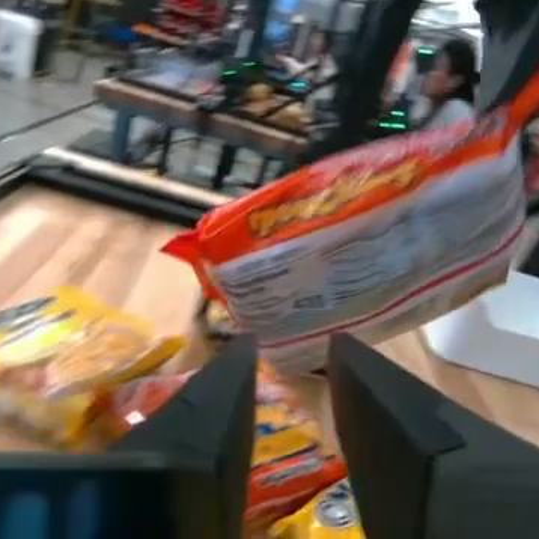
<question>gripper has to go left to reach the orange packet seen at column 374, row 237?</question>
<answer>No.</answer>
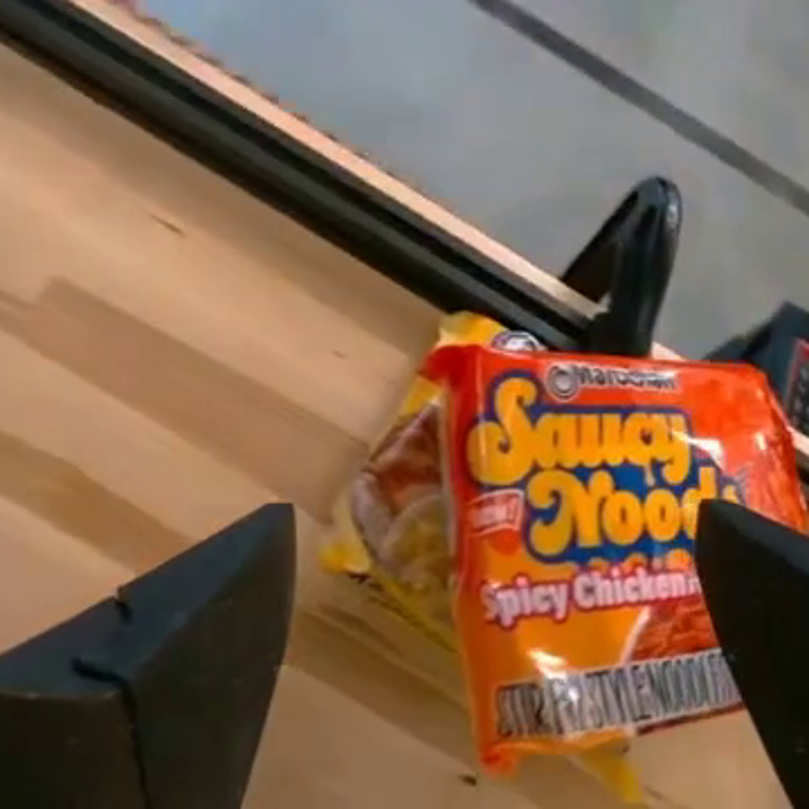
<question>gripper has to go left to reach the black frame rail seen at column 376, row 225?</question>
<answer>Yes.</answer>
